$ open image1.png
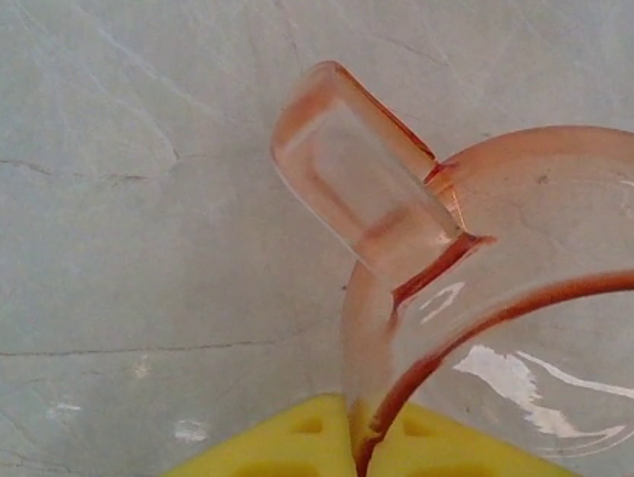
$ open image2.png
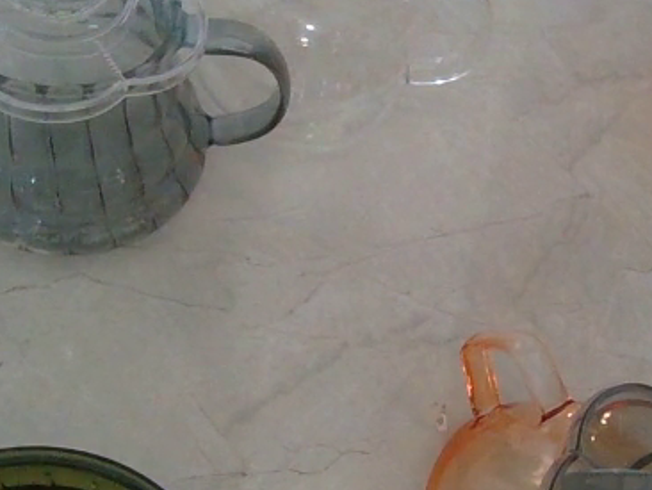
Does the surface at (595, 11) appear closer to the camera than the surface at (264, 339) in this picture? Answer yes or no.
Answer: no
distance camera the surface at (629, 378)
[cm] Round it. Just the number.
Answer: 34
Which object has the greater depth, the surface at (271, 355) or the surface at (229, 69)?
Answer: surface at (229, 69)
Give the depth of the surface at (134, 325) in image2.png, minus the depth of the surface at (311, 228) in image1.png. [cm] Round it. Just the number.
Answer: 11
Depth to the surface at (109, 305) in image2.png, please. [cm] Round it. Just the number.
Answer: 29
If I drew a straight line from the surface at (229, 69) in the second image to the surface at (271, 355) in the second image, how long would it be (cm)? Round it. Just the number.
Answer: 15
